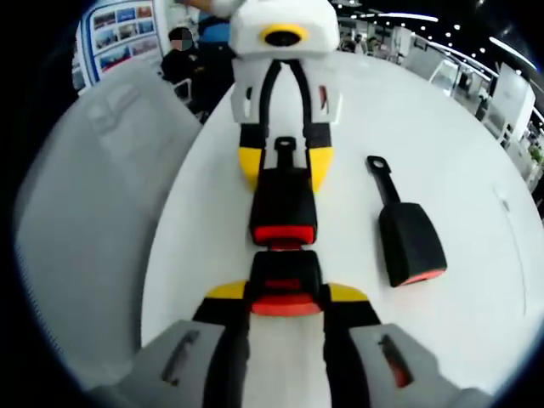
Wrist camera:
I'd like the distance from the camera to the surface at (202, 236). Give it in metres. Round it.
0.16 metres
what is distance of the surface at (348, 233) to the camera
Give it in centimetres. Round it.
15 centimetres
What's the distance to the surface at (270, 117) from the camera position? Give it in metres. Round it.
0.28 metres
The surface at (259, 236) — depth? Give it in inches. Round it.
5 inches
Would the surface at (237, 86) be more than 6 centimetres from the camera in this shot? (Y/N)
Y
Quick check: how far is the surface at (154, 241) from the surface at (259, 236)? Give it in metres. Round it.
0.13 metres
